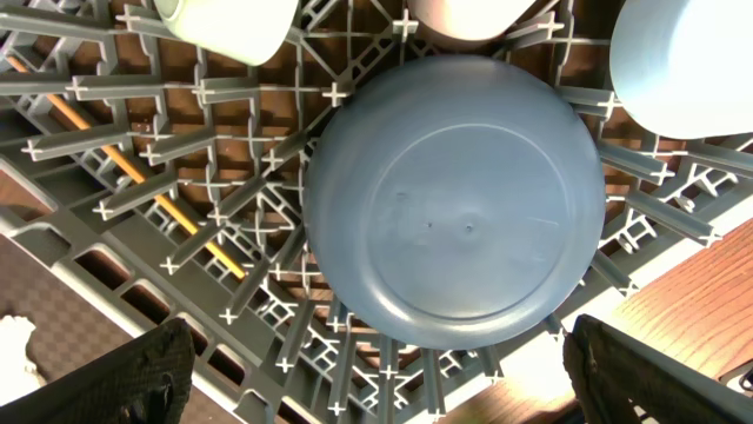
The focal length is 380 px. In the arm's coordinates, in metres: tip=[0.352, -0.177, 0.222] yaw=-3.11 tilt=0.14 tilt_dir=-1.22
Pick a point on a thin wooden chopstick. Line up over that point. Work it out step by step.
Thin wooden chopstick: pixel (178, 213)
Spot straight below the gripper: (384, 207)
Error right in the image ≈ -0.174 m
Error up in the image ≈ -0.036 m
Image right, in the arm's axes = (cos(yaw), sin(yaw)) = (cos(-3.11), sin(-3.11)) = (-1.000, -0.032)
Image up, in the arm's axes = (-sin(yaw), cos(yaw)) = (0.032, -1.000)
Move = error right × image right + error up × image up = -0.174 × (-1.000, -0.032) + (-0.036) × (0.032, -1.000) = (0.173, 0.042) m
New position = tip + move = (0.352, -0.177) + (0.173, 0.042) = (0.525, -0.135) m
Distance to move = √(0.173² + 0.042²) = 0.178 m
Lined up already (within 0.02 m)? 0.178 ≥ 0.02, so no
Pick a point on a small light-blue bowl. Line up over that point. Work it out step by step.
Small light-blue bowl: pixel (684, 59)
Spot straight below the gripper: (384, 207)
Error right in the image ≈ 0.153 m
Error up in the image ≈ 0.079 m
Image right, in the arm's axes = (cos(yaw), sin(yaw)) = (cos(-3.11), sin(-3.11)) = (-1.000, -0.032)
Image up, in the arm's axes = (-sin(yaw), cos(yaw)) = (0.032, -1.000)
Move = error right × image right + error up × image up = 0.153 × (-1.000, -0.032) + 0.079 × (0.032, -1.000) = (-0.150, -0.084) m
New position = tip + move = (0.352, -0.177) + (-0.150, -0.084) = (0.202, -0.261) m
Distance to move = √((-0.150)² + (-0.084)²) = 0.172 m
Lined up already (within 0.02 m)? 0.172 ≥ 0.02, so no
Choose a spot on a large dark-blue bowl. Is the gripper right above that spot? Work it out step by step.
Large dark-blue bowl: pixel (457, 212)
Spot straight below the gripper: (384, 207)
Error right in the image ≈ 0.041 m
Error up in the image ≈ -0.003 m
Image right, in the arm's axes = (cos(yaw), sin(yaw)) = (cos(-3.11), sin(-3.11)) = (-1.000, -0.032)
Image up, in the arm's axes = (-sin(yaw), cos(yaw)) = (0.032, -1.000)
Move = error right × image right + error up × image up = 0.041 × (-1.000, -0.032) + (-0.003) × (0.032, -1.000) = (-0.041, 0.002) m
New position = tip + move = (0.352, -0.177) + (-0.041, 0.002) = (0.311, -0.175) m
Distance to move = √((-0.041)² + 0.002²) = 0.041 m
Lined up (within 0.02 m)? 0.041 ≥ 0.02, so no
